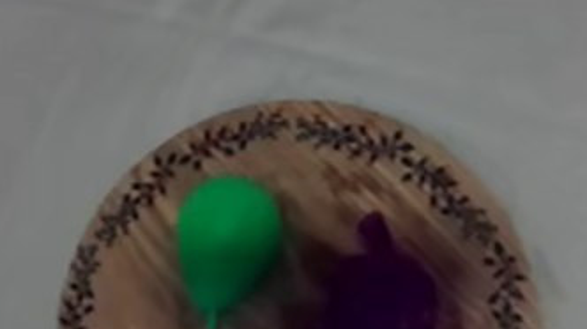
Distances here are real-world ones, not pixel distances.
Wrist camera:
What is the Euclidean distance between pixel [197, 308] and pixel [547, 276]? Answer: That's roughly 21.8 centimeters.
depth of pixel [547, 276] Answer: The camera is 39.6 centimeters from pixel [547, 276].
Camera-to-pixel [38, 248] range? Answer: Close to 45.2 centimeters.
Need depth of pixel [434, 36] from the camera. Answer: 45.8 centimeters.
